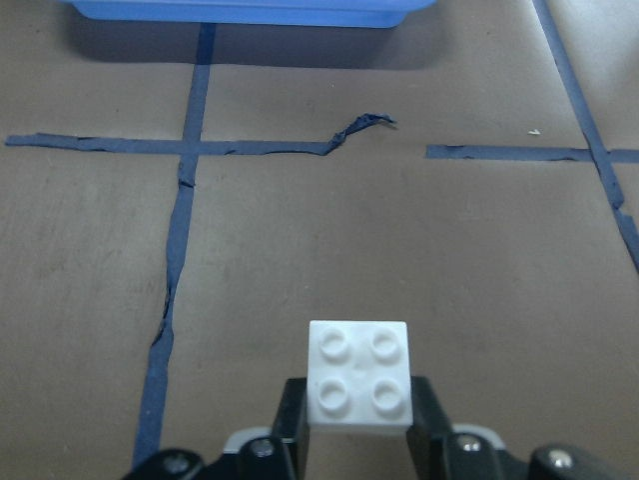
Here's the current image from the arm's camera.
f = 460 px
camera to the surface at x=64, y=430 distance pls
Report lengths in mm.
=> 191 mm
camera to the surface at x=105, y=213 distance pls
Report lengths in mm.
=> 240 mm
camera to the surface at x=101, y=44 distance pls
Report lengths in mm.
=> 298 mm
